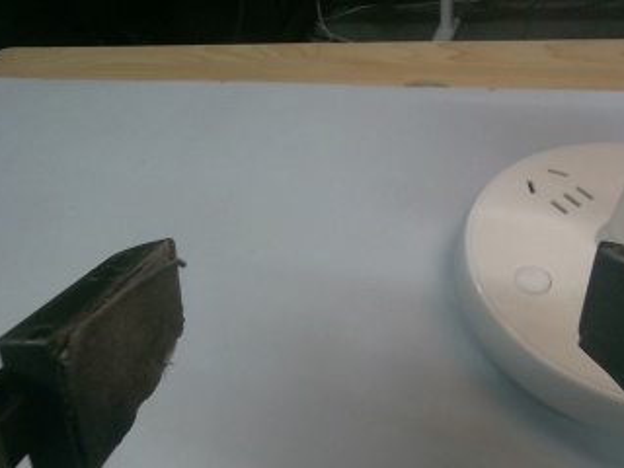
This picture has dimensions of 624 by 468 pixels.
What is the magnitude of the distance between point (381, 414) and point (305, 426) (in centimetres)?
2.9

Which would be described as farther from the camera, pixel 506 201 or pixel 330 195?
pixel 330 195

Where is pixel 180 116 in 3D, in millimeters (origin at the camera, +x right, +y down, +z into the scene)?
(-97, -87, 319)

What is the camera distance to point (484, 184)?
0.712 ft

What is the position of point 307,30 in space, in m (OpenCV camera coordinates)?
(-0.017, -0.818, 1.700)

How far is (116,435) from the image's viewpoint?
0.068 metres

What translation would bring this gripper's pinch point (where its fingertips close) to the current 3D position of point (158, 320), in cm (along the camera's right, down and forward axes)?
(-4.4, 1.0, -3.2)

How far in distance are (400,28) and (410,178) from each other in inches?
62.65

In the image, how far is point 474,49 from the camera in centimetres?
33.7

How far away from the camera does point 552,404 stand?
13.5 cm

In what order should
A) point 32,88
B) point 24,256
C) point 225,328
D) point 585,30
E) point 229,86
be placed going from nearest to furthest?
point 225,328 < point 24,256 < point 229,86 < point 32,88 < point 585,30

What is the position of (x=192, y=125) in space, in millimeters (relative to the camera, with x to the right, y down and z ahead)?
(-85, -77, 307)

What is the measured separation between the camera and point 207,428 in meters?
0.167

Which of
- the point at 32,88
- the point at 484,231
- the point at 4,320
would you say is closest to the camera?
the point at 484,231

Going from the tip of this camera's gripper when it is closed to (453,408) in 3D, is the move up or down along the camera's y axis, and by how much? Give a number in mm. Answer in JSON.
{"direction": "down", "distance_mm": 57}

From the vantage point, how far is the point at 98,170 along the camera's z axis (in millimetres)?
295

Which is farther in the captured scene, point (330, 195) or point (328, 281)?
point (330, 195)

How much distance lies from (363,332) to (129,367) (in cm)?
12.0

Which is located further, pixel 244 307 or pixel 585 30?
pixel 585 30

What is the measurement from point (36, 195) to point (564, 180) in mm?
313

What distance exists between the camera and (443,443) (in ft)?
0.474

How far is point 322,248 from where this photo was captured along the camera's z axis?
212 millimetres

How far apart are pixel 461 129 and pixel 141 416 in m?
0.221

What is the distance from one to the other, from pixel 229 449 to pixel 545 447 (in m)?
0.112

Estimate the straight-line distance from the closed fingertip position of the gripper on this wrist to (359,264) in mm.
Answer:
90

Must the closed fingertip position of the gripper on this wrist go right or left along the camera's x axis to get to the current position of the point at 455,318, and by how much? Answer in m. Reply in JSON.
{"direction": "right", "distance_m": 0.044}

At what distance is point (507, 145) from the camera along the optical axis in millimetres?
232
